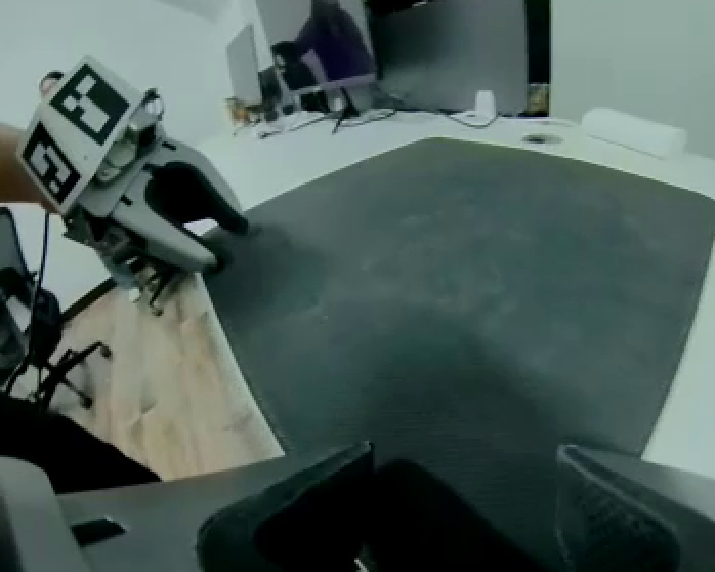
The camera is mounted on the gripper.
Now determine: the mat seen at column 459, row 267 or point column 255, row 441, which is farther from the camera?
A. point column 255, row 441
B. the mat seen at column 459, row 267
B. the mat seen at column 459, row 267
Which is at less depth: point column 550, row 423 or point column 285, row 286?
A. point column 285, row 286
B. point column 550, row 423
B. point column 550, row 423
From the camera, how far is point column 209, row 425?
A. 8.2 cm
B. 16.5 cm
B. 16.5 cm
Need depth of point column 466, row 179 from the camera.
A. 15.3 cm
B. 31.5 cm
C. 132.1 cm
D. 64.5 cm
B. 31.5 cm
Need the farther of point column 265, row 142 and point column 255, row 380 from the camera.
A. point column 265, row 142
B. point column 255, row 380
A. point column 265, row 142
I'm wondering how far point column 285, row 286 is from the mat seen at column 459, row 267.
A. 3.6 cm
B. 8.4 cm
C. 5.5 cm
D. 12.8 cm
D. 12.8 cm
